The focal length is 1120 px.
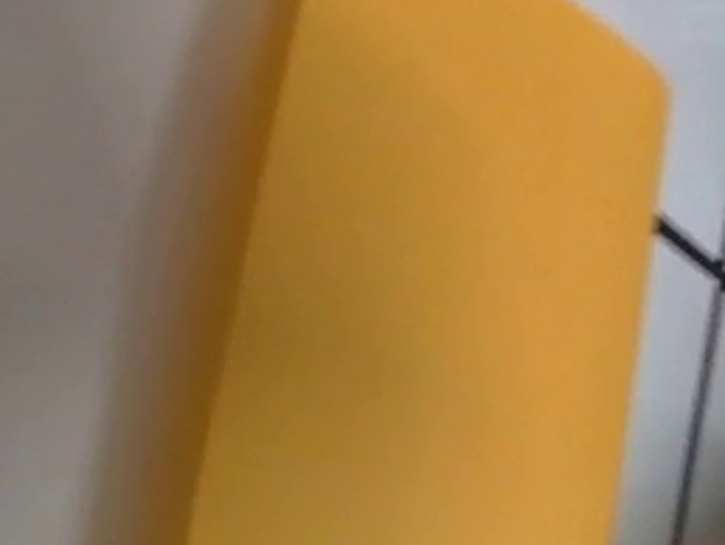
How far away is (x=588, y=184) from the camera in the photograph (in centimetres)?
16.2

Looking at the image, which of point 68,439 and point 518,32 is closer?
point 68,439

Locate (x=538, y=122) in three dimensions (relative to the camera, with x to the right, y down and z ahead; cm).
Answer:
(2.4, -2.1, 15.4)

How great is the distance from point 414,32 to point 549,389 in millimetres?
53

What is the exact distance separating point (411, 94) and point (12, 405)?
6.3 centimetres

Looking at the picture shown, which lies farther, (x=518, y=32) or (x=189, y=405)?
(x=518, y=32)

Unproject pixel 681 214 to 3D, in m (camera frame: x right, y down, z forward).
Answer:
(0.058, -0.011, 0.209)

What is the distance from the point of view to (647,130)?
0.173 metres

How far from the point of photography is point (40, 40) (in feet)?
0.356

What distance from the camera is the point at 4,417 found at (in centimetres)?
10.6

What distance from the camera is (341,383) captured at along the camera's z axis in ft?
0.432

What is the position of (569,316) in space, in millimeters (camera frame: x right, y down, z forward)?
(29, 6, 159)

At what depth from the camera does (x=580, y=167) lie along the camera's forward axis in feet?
0.525

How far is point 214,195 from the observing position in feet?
0.413

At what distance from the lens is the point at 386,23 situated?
138mm

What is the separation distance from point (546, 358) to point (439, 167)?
0.033m

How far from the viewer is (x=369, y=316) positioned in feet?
0.440

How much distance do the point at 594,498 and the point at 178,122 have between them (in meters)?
0.085

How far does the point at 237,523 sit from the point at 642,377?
0.099 meters

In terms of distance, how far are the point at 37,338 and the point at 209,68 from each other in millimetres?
37
